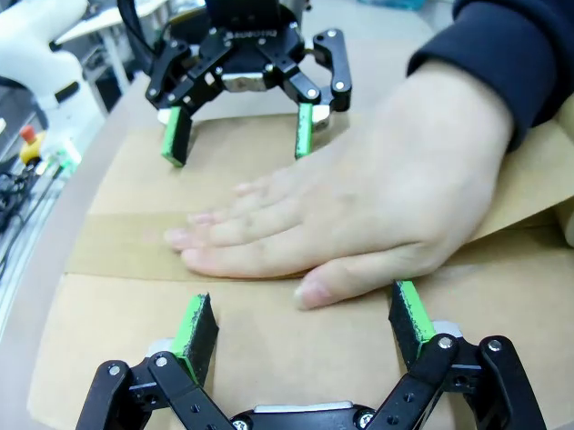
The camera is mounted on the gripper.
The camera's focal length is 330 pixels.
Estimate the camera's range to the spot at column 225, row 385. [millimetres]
125

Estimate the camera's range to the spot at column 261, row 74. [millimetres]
215

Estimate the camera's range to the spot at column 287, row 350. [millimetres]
139

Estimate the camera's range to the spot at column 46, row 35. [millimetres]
403

